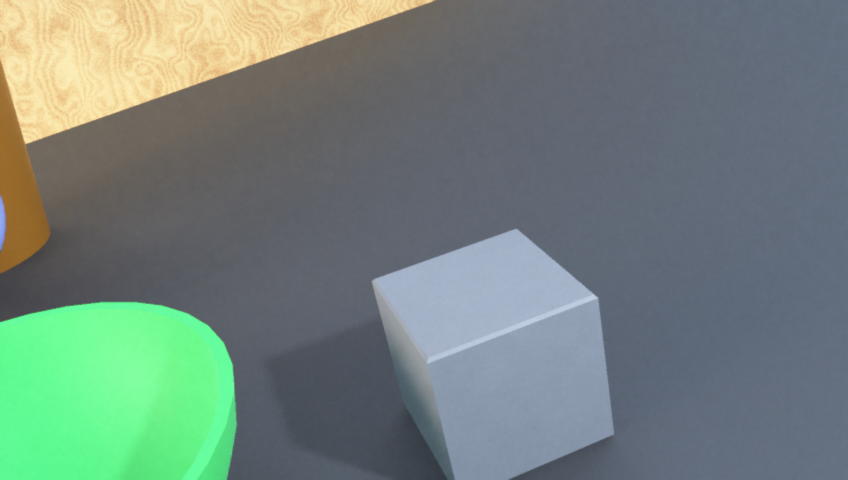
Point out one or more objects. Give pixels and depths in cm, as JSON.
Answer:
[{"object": "block", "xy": [497, 357], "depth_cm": 17.2}]

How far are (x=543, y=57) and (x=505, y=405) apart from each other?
31.9 centimetres

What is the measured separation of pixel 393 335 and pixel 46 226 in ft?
0.782

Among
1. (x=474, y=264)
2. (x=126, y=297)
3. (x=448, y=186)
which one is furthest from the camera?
(x=448, y=186)

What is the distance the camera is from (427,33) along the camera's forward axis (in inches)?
22.07

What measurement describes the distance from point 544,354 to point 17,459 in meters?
0.139

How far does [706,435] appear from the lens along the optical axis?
0.614 ft

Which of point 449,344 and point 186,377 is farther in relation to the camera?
point 186,377

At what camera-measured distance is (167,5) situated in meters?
0.609

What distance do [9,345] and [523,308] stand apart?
0.445 feet

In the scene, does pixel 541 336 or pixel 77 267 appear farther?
pixel 77 267

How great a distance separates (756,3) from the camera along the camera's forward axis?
47.2cm

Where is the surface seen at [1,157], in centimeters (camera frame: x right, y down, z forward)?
(-17.1, -3.3, 33.6)

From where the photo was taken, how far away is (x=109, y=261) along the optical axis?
33.5 cm

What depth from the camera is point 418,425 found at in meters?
0.206

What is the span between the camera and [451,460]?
178mm

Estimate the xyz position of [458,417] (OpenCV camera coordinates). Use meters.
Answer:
(0.007, 0.037, 0.174)

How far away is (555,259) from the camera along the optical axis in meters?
0.268
